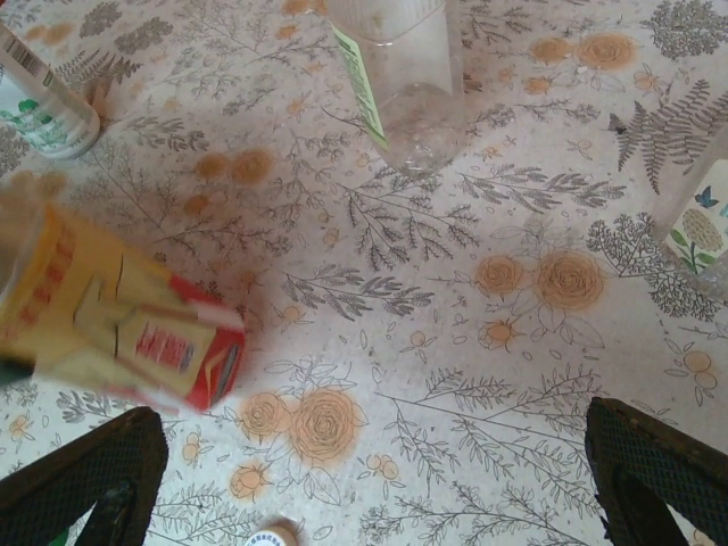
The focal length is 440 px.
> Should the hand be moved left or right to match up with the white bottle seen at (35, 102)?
That's left.
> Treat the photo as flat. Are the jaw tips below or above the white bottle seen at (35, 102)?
The jaw tips appear below the white bottle seen at (35, 102) in the photo.
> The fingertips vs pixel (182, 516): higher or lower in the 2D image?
The fingertips are higher in the 2D image.
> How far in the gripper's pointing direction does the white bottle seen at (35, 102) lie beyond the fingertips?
33.0 centimeters forward.
